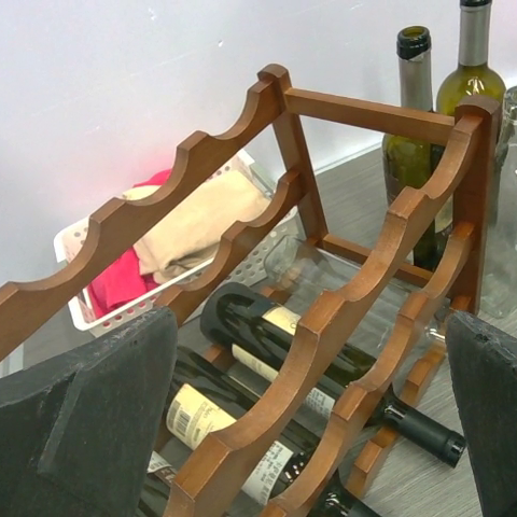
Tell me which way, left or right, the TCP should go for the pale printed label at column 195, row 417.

Left for the pale printed label at column 195, row 417.

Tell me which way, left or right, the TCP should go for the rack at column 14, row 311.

Left for the rack at column 14, row 311.

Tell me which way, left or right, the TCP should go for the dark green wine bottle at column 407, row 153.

Right for the dark green wine bottle at column 407, row 153.

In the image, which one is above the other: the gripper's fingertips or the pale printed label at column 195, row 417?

The gripper's fingertips appear above the pale printed label at column 195, row 417 in the image.

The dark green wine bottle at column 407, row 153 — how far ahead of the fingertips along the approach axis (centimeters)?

That'd be 28.3 centimeters.

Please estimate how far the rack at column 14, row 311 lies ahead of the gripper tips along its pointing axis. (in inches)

Still 3.7 inches.

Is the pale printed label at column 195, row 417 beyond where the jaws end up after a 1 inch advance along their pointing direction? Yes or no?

Yes

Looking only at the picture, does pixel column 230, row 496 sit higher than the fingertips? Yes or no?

No.

